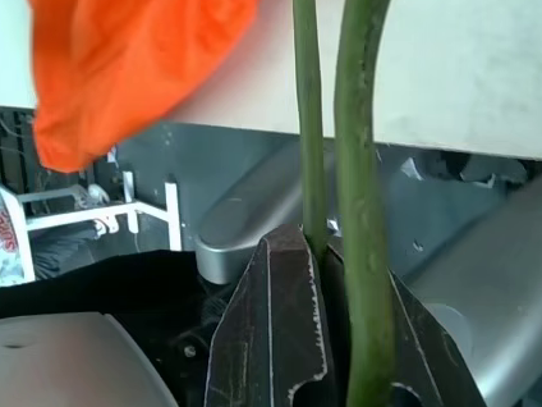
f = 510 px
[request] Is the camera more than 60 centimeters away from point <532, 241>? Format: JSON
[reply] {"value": false}
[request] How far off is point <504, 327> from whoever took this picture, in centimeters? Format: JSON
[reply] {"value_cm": 29.8}
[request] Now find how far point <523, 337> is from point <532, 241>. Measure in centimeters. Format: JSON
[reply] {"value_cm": 6.3}
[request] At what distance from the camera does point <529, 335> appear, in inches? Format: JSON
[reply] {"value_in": 11.8}
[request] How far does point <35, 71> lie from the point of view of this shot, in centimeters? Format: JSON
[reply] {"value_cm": 37.9}
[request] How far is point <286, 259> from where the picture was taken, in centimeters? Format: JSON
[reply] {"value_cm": 7.5}
